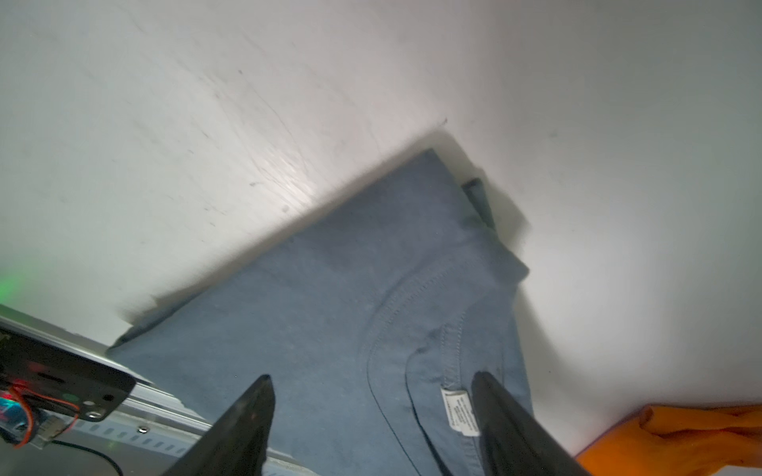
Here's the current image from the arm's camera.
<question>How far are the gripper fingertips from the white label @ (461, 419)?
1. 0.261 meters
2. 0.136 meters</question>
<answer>2</answer>
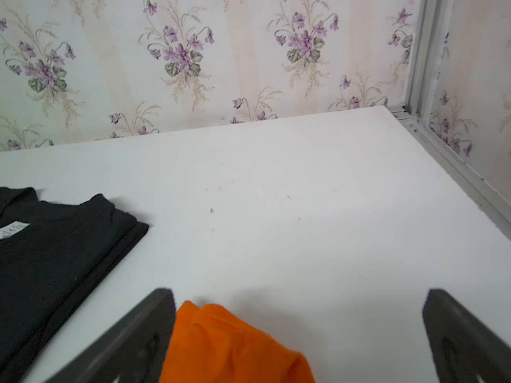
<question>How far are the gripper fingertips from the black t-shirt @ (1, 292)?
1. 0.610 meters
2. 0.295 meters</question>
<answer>2</answer>
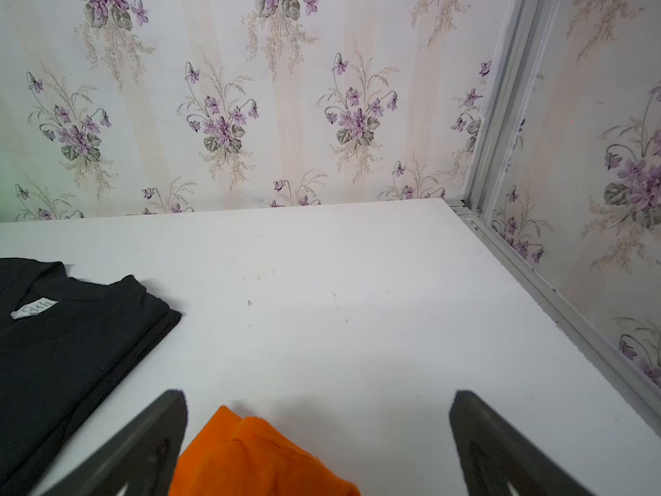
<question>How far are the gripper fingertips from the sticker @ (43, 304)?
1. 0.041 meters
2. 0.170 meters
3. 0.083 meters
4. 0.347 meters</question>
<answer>4</answer>
